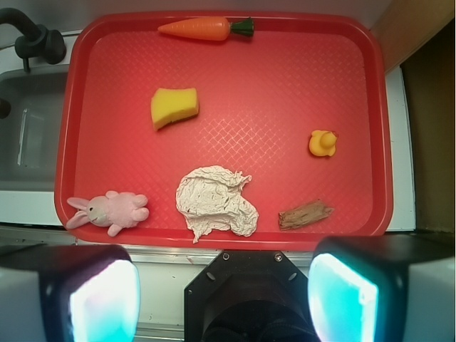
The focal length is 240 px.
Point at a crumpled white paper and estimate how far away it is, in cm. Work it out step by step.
Location: (213, 199)
Opposite edges: (177, 207), (245, 199)
Apparent size = sqrt((245 - 177)^2 + (207 - 199)^2) = 68 px
Physical size: about 8.2 cm
Depth = focal length * physical size / apparent size = 240 * 8.2 / 68 = 28.9 cm
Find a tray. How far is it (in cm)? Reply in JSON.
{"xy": [286, 107], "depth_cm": 30.3}
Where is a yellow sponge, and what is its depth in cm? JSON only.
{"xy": [174, 107], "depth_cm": 29.6}
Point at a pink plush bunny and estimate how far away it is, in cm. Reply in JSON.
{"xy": [111, 209], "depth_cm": 27.8}
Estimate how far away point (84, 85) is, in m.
0.32
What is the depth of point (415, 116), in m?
0.29
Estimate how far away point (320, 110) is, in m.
0.30
